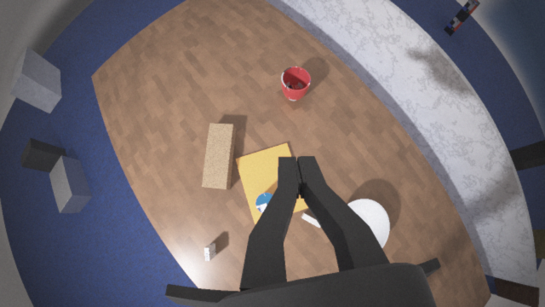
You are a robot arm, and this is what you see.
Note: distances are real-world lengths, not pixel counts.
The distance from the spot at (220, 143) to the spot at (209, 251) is 257 millimeters.
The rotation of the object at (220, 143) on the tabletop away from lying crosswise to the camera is 86 deg.
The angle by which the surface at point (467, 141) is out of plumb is 0 deg.
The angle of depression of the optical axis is 79 deg.
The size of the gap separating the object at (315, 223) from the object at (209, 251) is 225 millimeters.
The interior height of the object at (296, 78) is 71 millimeters.
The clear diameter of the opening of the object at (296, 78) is 65 millimeters.
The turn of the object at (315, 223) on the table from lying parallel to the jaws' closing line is 32 deg.
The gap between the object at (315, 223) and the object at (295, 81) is 283 millimeters.
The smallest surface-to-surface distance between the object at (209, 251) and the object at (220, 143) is 140 millimeters.
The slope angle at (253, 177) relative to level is 0 deg.
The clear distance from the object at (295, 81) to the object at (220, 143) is 149 millimeters.
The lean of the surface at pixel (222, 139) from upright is 90 deg.
